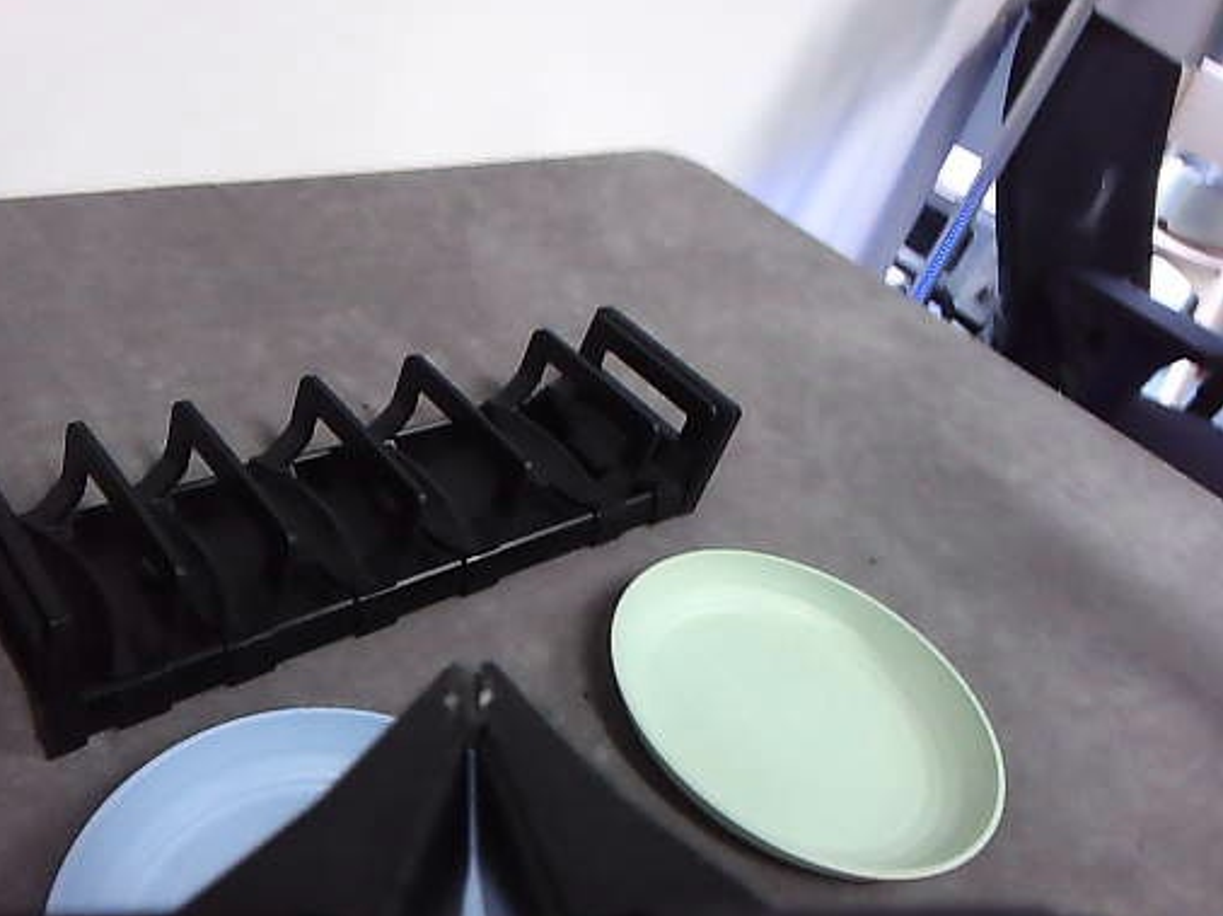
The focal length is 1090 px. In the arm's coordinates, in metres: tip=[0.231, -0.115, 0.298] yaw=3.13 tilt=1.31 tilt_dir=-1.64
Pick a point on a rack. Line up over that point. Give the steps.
Rack: at (329, 518)
Where the gripper would land: below the picture
Error right in the picture ≈ -0.016 m
Error up in the picture ≈ 0.337 m
Picture right, in the arm's axes = (cos(yaw), sin(yaw)) = (cos(3.13), sin(3.13)) = (-1.000, 0.012)
Picture up, in the arm's axes = (-sin(yaw), cos(yaw)) = (-0.012, -1.000)
Move = error right × picture right + error up × picture up = -0.016 × (-1.000, 0.012) + 0.337 × (-0.012, -1.000) = (0.012, -0.337) m
Goal = tip + move = (0.231, -0.115) + (0.012, -0.337) = (0.243, -0.452) m
Length of the move = √(0.012² + (-0.337)²) = 0.337 m
Lined up to begin with (within 0.02 m)? 0.337 ≥ 0.02, so no
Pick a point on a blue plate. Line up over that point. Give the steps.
Blue plate: at (199, 827)
Where the gripper would land: below the picture
Error right in the picture ≈ -0.044 m
Error up in the picture ≈ 0.173 m
Picture right, in the arm's axes = (cos(yaw), sin(yaw)) = (cos(3.13), sin(3.13)) = (-1.000, 0.012)
Picture up, in the arm's axes = (-sin(yaw), cos(yaw)) = (-0.012, -1.000)
Move = error right × picture right + error up × picture up = -0.044 × (-1.000, 0.012) + 0.173 × (-0.012, -1.000) = (0.042, -0.174) m
Goal = tip + move = (0.231, -0.115) + (0.042, -0.174) = (0.273, -0.289) m
Length of the move = √(0.042² + (-0.174)²) = 0.179 m
Lined up to begin with (within 0.02 m)? 0.179 ≥ 0.02, so no
